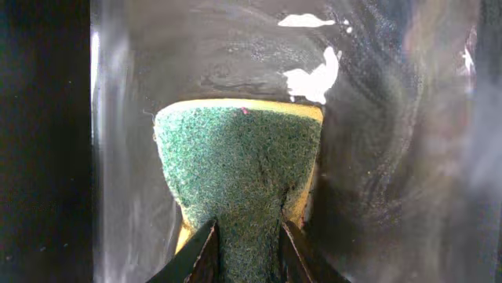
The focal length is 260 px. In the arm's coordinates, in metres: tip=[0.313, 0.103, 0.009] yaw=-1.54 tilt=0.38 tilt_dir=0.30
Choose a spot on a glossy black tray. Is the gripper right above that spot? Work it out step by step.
Glossy black tray: at (393, 196)
Spot straight below the gripper: (248, 234)
Error right in the image ≈ 0.057 m
Error up in the image ≈ 0.012 m
Image right, in the arm's axes = (cos(yaw), sin(yaw)) = (cos(-1.54), sin(-1.54)) = (0.031, -1.000)
Image up, in the arm's axes = (-sin(yaw), cos(yaw)) = (1.000, 0.031)
Move = error right × image right + error up × image up = 0.057 × (0.031, -1.000) + 0.012 × (1.000, 0.031) = (0.014, -0.057) m
New position = tip + move = (0.313, 0.103) + (0.014, -0.057) = (0.327, 0.046) m
Distance to move = √(0.014² + (-0.057)²) = 0.059 m
Lined up (within 0.02 m)? 0.059 ≥ 0.02, so no
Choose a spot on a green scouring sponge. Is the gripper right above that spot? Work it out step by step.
Green scouring sponge: at (238, 157)
Spot straight below the gripper: (248, 234)
Error right in the image ≈ -0.004 m
Error up in the image ≈ 0.029 m
Image right, in the arm's axes = (cos(yaw), sin(yaw)) = (cos(-1.54), sin(-1.54)) = (0.031, -1.000)
Image up, in the arm's axes = (-sin(yaw), cos(yaw)) = (1.000, 0.031)
Move = error right × image right + error up × image up = -0.004 × (0.031, -1.000) + 0.029 × (1.000, 0.031) = (0.029, 0.005) m
New position = tip + move = (0.313, 0.103) + (0.029, 0.005) = (0.342, 0.108) m
Distance to move = √(0.029² + 0.005²) = 0.029 m
Lined up (within 0.02 m)? 0.029 ≥ 0.02, so no
